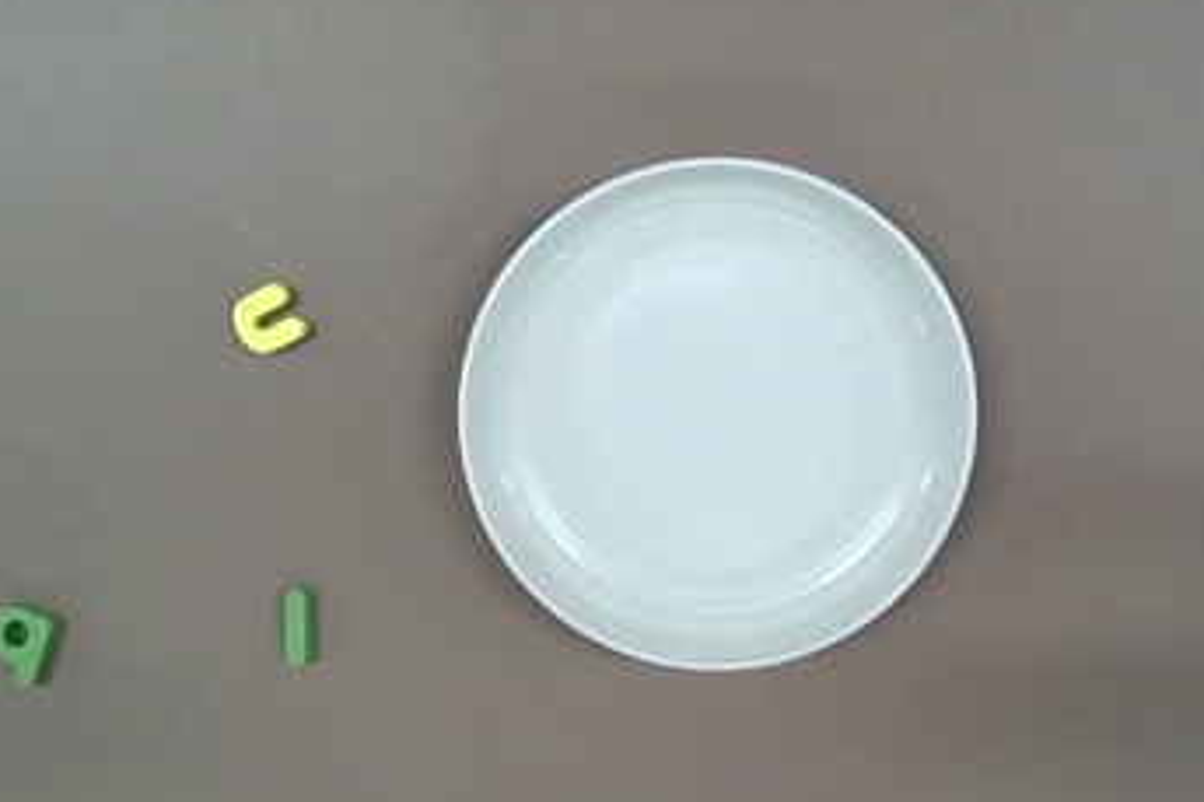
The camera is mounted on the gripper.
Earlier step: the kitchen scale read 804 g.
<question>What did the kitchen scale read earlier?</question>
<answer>The kitchen scale read 804 g.</answer>
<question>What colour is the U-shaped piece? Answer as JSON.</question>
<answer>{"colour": "yellow"}</answer>
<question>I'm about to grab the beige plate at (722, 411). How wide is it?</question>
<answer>About 8 inches.</answer>
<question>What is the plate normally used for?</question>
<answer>Serving or holding food</answer>
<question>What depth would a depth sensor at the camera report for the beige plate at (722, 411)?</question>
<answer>About 21 inches.</answer>
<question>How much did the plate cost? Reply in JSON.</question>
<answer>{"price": null, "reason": "can't tell from the photo"}</answer>
